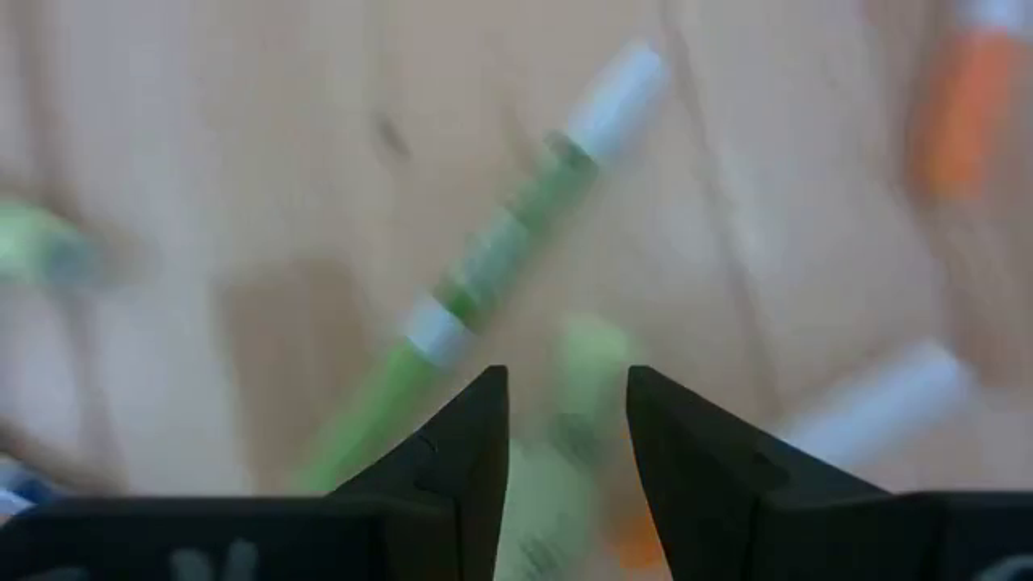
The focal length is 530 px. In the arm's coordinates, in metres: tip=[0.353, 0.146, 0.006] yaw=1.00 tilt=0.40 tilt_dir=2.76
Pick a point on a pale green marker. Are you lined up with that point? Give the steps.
Pale green marker: at (449, 313)
Where the gripper would land: (568, 372)
Gap right in the image ≈ -0.029 m
Gap up in the image ≈ 0.014 m
Image right, in the arm's axes = (cos(yaw), sin(yaw)) = (cos(1.00), sin(1.00)) = (0.540, 0.841)
Image up, in the arm's axes = (-sin(yaw), cos(yaw)) = (-0.841, 0.540)
Move = gap right × image right + gap up × image up = -0.029 × (0.540, 0.841) + 0.014 × (-0.841, 0.540) = (-0.027, -0.017) m
Goal = tip + move = (0.353, 0.146) + (-0.027, -0.017) = (0.326, 0.129) m
Distance to move = √((-0.027)² + (-0.017)²) = 0.032 m
Lined up (within 0.02 m)? 0.032 ≥ 0.02, so no
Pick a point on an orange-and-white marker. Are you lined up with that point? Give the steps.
Orange-and-white marker: at (962, 113)
Where the gripper would land: (568, 372)
Gap right in the image ≈ 0.091 m
Gap up in the image ≈ 0.061 m
Image right, in the arm's axes = (cos(yaw), sin(yaw)) = (cos(1.00), sin(1.00)) = (0.540, 0.841)
Image up, in the arm's axes = (-sin(yaw), cos(yaw)) = (-0.841, 0.540)
Move = gap right × image right + gap up × image up = 0.091 × (0.540, 0.841) + 0.061 × (-0.841, 0.540) = (-0.002, 0.109) m
Goal = tip + move = (0.353, 0.146) + (-0.002, 0.109) = (0.351, 0.255) m
Distance to move = √((-0.002)² + 0.109²) = 0.109 m
Lined up (within 0.02 m)? 0.109 ≥ 0.02, so no
